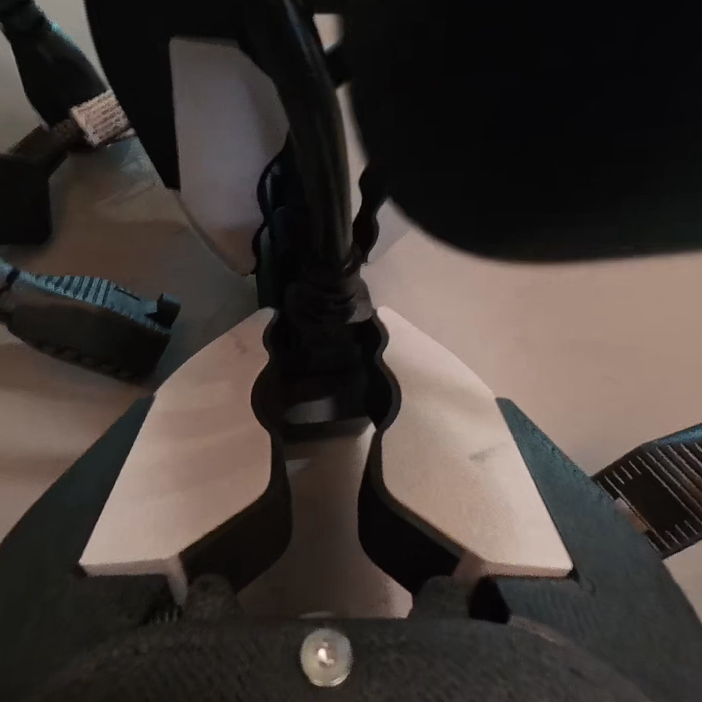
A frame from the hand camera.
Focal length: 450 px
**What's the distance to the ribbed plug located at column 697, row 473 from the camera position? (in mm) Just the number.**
137

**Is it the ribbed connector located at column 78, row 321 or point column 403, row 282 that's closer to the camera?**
ribbed connector located at column 78, row 321

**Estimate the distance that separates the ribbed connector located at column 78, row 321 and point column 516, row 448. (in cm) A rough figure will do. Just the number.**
13

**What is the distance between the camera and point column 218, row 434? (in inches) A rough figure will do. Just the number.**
3

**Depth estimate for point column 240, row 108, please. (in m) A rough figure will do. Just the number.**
0.10

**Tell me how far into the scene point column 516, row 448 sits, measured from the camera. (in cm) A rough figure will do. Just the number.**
8

